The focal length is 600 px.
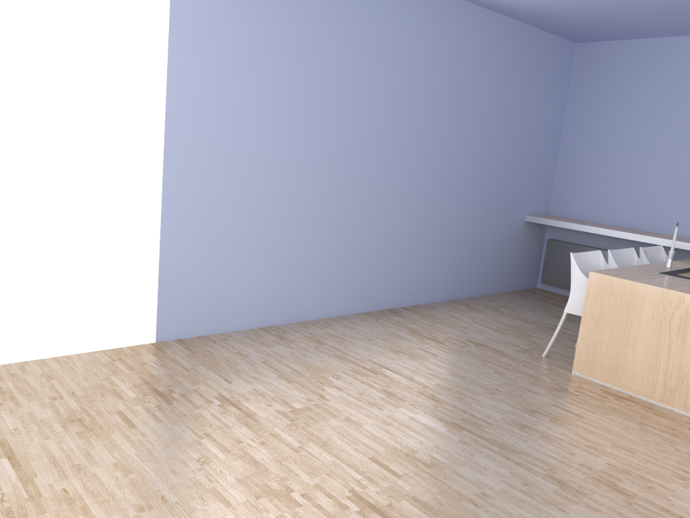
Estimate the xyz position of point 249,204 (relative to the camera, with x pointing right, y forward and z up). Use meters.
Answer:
(-0.66, 4.15, 0.38)

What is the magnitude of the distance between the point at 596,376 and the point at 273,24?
3176 mm

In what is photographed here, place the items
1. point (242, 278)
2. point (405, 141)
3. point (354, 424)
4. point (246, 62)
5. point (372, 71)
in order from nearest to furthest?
point (354, 424) → point (246, 62) → point (242, 278) → point (372, 71) → point (405, 141)

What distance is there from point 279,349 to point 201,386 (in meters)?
0.81

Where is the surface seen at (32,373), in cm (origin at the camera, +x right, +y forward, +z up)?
(-169, 324, -62)

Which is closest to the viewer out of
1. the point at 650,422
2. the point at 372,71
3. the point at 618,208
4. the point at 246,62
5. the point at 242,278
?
the point at 650,422

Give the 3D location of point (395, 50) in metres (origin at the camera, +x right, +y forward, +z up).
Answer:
(0.40, 4.73, 1.65)

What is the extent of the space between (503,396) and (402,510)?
145cm

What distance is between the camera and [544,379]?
393 centimetres

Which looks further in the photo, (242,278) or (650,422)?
(242,278)

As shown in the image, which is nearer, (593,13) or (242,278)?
(242,278)

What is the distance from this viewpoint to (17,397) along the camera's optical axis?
295cm

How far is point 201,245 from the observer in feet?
13.0

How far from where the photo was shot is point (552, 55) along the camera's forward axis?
20.2 feet

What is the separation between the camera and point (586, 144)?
636 centimetres

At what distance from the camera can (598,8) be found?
16.3 ft

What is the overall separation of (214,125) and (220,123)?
0.15 ft

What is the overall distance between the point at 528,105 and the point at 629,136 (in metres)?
1.05

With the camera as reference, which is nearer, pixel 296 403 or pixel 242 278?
pixel 296 403

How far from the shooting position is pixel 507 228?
6.25 m

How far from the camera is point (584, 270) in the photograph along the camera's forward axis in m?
4.47

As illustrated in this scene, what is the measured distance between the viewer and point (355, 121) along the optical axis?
4613 millimetres

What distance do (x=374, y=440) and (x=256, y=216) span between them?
1.92 m
